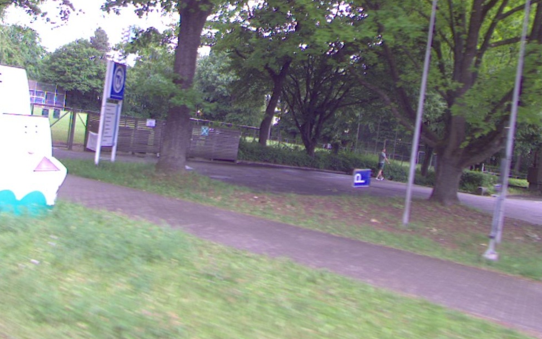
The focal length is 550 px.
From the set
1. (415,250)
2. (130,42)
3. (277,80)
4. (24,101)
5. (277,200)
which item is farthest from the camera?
(277,80)

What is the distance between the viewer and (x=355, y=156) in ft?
115

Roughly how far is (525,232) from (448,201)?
2894mm

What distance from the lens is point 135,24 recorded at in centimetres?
2665

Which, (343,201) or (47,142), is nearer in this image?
(47,142)

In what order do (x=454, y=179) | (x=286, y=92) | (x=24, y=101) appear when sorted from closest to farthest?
(x=24, y=101) → (x=454, y=179) → (x=286, y=92)

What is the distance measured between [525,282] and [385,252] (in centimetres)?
213

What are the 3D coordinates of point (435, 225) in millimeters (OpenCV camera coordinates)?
(3947, 1272, 13575)

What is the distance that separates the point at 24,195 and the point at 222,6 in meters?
8.05

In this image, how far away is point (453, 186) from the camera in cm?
1702

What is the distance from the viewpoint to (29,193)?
22.0ft

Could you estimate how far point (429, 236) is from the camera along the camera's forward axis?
39.5ft

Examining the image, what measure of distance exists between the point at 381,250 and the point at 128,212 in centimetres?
437

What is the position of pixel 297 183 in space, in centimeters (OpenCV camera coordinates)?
(95, 48, 2003)

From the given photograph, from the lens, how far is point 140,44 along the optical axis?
2199 centimetres

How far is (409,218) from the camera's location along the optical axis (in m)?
13.8

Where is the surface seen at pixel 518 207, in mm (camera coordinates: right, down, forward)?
(10190, 1459, 23468)

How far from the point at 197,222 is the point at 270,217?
2.31 meters

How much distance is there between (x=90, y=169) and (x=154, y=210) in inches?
187

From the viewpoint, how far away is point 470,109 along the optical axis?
1496 cm

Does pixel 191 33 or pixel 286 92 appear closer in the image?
pixel 191 33

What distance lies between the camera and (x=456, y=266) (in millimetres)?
9145

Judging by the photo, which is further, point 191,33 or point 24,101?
point 191,33
